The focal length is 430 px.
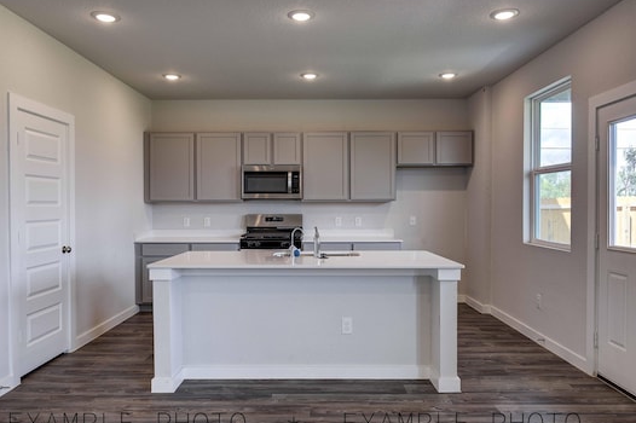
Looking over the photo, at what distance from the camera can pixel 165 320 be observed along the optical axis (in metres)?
2.92

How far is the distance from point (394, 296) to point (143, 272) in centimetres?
324

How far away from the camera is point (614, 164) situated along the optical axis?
3.05 m

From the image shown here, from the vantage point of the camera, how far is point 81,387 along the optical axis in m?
3.03

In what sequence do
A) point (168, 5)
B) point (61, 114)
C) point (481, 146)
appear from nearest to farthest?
point (168, 5)
point (61, 114)
point (481, 146)

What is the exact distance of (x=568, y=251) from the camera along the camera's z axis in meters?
3.58

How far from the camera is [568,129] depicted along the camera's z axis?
3711 mm

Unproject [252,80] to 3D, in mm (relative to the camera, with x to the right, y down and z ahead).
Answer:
(-725, -1439, 4685)

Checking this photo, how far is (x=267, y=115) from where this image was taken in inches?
221

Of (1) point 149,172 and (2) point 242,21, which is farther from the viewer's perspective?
(1) point 149,172

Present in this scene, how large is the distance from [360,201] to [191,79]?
97.6 inches

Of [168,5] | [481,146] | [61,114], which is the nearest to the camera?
[168,5]

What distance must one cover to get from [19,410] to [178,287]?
1196mm

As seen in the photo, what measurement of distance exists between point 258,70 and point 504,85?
2.64 meters

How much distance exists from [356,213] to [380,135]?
1.05 meters

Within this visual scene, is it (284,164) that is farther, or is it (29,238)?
(284,164)

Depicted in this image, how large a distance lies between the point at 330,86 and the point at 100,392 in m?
3.76

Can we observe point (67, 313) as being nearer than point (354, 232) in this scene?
Yes

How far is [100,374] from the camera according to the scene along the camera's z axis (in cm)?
326

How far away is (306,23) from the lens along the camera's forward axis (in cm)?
321

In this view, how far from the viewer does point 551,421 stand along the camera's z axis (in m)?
2.59

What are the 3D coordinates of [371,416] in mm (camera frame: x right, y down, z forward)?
(321, 1231, 2617)

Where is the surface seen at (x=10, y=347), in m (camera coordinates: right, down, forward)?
(-2.17, 0.96, 2.99)
